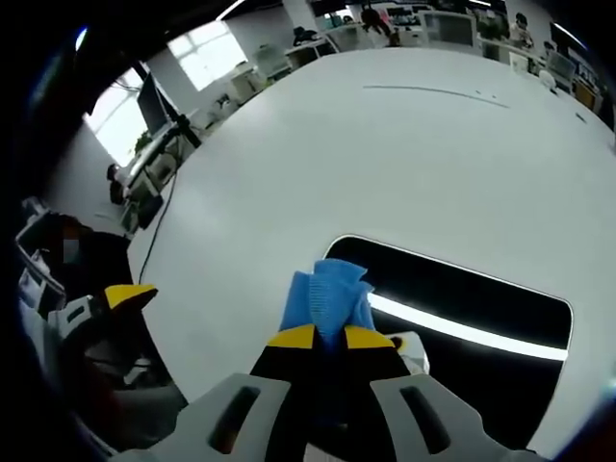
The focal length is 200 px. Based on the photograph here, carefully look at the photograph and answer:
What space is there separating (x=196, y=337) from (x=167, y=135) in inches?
27.32

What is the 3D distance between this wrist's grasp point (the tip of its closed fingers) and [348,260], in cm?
4.6

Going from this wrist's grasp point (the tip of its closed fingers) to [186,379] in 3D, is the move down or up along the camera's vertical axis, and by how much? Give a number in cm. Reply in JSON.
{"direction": "down", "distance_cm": 10.0}

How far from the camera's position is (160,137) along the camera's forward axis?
479mm

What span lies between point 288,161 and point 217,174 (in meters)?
0.160

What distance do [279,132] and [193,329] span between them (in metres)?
0.329

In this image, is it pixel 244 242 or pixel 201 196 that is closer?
pixel 244 242

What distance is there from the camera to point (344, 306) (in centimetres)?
10.7

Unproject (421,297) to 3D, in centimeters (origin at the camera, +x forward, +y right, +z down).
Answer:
(11.9, 6.8, 4.1)

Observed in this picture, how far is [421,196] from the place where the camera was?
0.164 metres

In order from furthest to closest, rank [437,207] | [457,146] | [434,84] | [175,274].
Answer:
[434,84]
[175,274]
[457,146]
[437,207]

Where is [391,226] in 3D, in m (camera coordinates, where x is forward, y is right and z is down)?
(0.160, 0.059, -0.008)

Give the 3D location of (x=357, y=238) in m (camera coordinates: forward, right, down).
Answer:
(0.158, 0.030, 0.001)

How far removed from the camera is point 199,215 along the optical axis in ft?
0.907

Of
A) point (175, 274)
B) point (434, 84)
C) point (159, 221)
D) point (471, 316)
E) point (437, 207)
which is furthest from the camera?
point (159, 221)

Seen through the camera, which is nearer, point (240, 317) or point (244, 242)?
point (240, 317)

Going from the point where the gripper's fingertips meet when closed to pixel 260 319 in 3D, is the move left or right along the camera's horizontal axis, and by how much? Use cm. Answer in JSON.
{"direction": "left", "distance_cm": 6.1}

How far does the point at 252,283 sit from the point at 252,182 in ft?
0.488

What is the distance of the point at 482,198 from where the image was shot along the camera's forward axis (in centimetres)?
13.9

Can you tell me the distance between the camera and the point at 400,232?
154 mm

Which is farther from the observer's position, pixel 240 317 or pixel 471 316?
pixel 240 317

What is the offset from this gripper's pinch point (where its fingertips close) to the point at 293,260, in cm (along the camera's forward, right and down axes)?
(4.8, -3.4, -3.4)

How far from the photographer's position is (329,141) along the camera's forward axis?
0.252 metres

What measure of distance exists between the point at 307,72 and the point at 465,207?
2.467ft

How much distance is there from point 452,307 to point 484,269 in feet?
0.137

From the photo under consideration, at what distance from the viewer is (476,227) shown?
0.130 meters

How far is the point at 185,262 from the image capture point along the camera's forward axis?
0.233m
